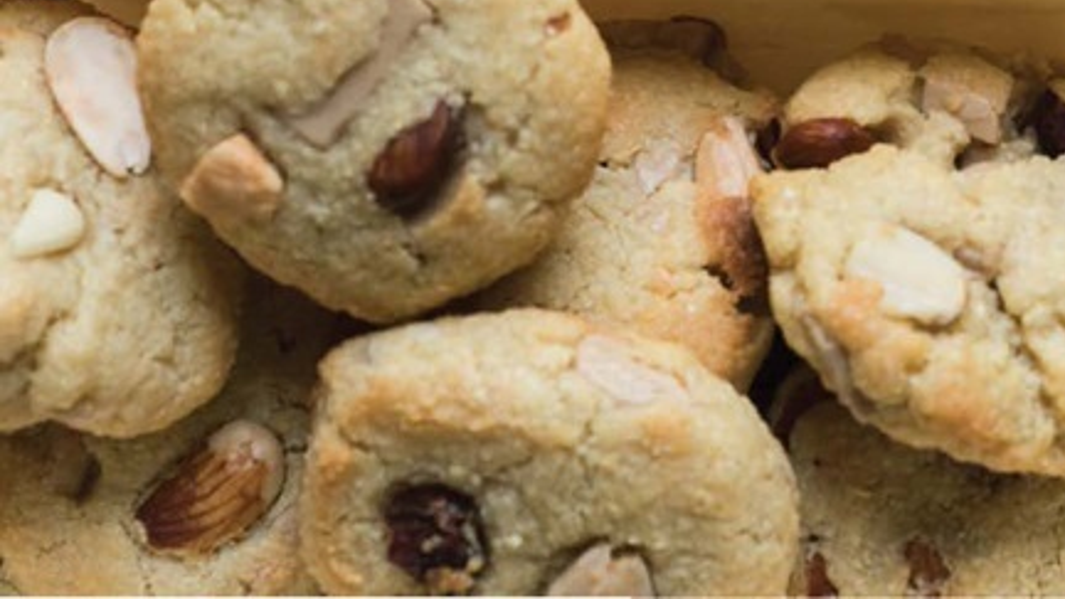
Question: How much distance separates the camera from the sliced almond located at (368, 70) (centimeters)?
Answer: approx. 33.3 centimeters

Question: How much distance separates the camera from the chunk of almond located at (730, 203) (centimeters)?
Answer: approx. 36.6 centimeters

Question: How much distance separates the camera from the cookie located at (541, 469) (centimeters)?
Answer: approx. 33.8 centimeters

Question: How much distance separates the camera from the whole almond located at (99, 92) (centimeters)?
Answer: approx. 35.5 centimeters

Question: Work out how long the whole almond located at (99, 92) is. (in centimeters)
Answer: approx. 2.1 centimeters

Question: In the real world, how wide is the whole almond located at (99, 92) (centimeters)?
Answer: approx. 1.0 centimeters

